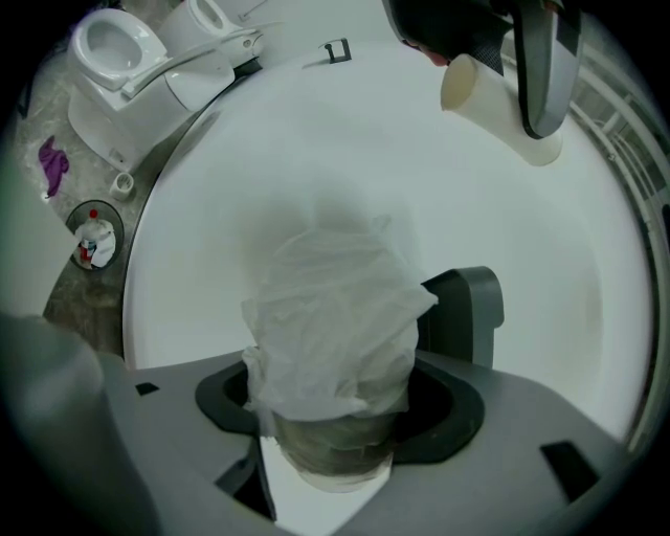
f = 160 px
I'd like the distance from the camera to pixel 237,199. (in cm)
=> 23.6 centimetres
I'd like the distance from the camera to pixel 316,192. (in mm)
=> 222 millimetres
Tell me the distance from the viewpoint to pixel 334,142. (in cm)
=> 23.2 centimetres
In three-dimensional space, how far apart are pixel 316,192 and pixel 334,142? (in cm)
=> 10.5 centimetres
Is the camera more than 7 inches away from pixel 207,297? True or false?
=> True
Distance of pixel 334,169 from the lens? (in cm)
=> 22.5 centimetres
